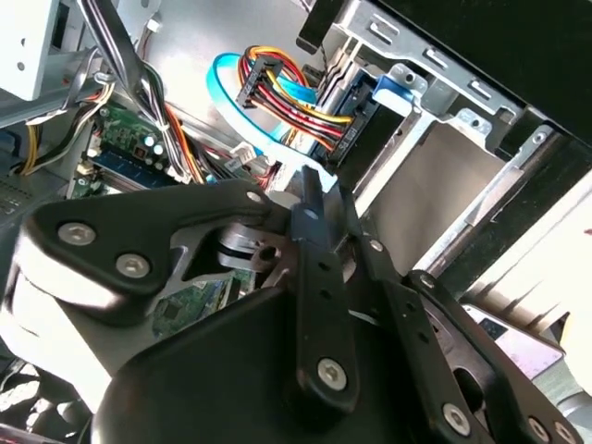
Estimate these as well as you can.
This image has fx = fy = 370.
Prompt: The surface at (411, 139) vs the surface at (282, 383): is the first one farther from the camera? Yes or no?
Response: yes

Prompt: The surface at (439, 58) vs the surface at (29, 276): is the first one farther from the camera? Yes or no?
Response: yes

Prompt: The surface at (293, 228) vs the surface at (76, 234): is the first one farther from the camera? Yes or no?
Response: yes

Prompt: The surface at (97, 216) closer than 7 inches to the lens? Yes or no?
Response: yes

